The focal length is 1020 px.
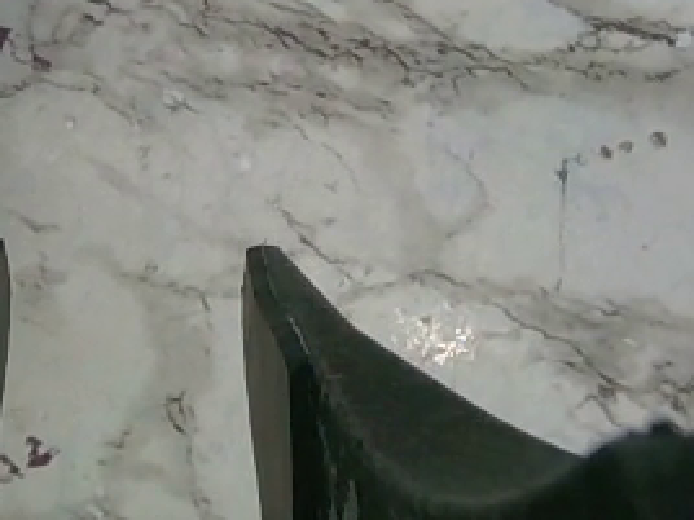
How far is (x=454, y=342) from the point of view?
34.4cm

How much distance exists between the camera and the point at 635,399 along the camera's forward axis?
355 millimetres

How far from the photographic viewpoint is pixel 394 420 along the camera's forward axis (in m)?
0.087

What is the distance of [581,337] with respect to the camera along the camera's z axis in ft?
1.159

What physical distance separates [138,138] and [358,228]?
7.8 centimetres

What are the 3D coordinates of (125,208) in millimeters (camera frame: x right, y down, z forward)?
(-72, -17, 326)

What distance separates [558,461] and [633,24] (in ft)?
1.031

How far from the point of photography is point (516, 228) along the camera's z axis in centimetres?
35.2

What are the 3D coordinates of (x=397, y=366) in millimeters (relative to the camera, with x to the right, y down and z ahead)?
(4, 10, 101)

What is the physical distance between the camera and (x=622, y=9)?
1.200 feet

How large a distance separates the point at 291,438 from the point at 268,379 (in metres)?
0.024

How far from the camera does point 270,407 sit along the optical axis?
0.377ft

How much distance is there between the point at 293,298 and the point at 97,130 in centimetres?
22.3

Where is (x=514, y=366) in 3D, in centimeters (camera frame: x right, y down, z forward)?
(5.2, 3.3, 34.8)

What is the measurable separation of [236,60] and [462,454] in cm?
27.4

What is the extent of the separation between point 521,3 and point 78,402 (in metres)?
0.201

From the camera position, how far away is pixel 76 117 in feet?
1.065

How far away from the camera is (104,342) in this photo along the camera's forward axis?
1.055ft
